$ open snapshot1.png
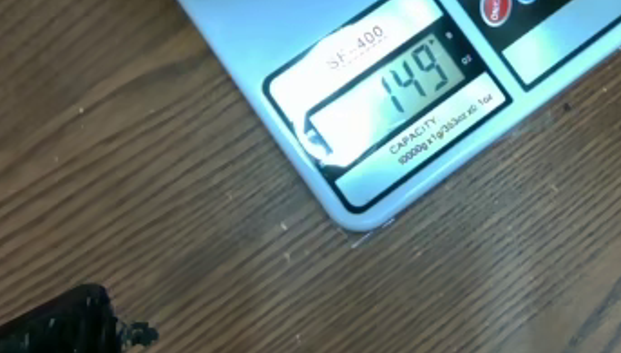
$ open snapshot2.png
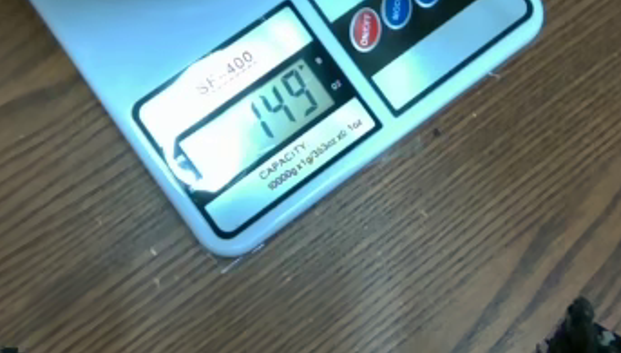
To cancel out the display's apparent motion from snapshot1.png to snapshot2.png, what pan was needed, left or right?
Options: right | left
left
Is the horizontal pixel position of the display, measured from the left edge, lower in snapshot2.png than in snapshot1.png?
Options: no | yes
yes
